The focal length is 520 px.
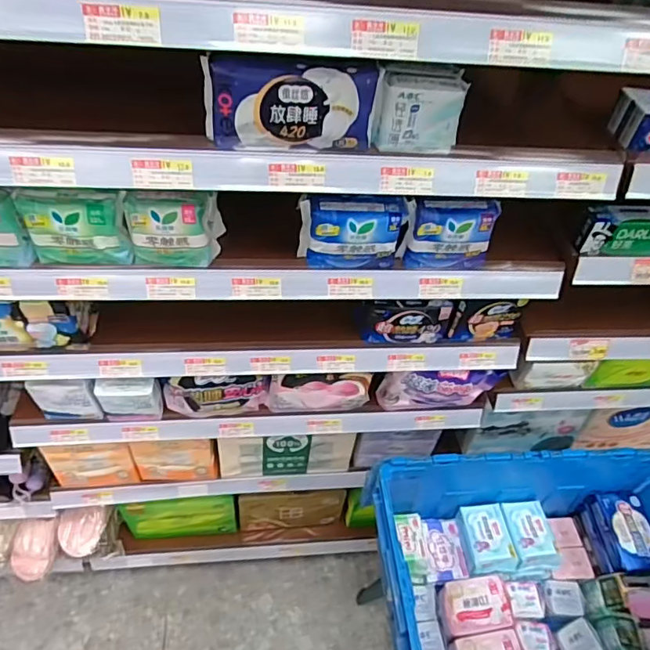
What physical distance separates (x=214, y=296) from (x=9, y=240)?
0.26 metres

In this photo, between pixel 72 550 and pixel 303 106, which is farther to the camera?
pixel 72 550

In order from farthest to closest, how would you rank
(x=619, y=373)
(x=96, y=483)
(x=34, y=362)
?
(x=96, y=483) → (x=619, y=373) → (x=34, y=362)

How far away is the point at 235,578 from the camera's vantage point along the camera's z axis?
1468mm

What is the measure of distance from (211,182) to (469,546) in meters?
0.81

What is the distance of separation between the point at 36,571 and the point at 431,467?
1014mm

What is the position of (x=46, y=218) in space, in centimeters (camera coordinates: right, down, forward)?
(-33.0, -12.7, 61.2)

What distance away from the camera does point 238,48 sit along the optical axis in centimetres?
47.3

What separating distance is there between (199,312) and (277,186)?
0.36m

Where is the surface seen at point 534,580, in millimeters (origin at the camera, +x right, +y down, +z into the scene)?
(411, 501, 1011)

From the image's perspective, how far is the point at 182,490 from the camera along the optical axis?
113.7cm

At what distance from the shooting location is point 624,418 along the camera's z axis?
112.3 centimetres

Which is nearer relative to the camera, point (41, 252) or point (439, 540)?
point (41, 252)

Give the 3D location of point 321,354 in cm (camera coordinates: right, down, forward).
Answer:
(-0.6, 4.8, 83.5)

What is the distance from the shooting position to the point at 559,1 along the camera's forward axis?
74.2 cm

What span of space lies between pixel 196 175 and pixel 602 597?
1055mm

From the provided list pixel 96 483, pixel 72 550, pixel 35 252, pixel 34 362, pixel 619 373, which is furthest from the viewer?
pixel 72 550

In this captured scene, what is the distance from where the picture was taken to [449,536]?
40.65 inches

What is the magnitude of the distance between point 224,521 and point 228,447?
371mm

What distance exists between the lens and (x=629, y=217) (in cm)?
71.4

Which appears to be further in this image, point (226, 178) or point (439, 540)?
point (439, 540)

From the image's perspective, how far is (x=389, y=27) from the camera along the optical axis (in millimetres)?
477

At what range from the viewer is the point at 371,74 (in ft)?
1.72
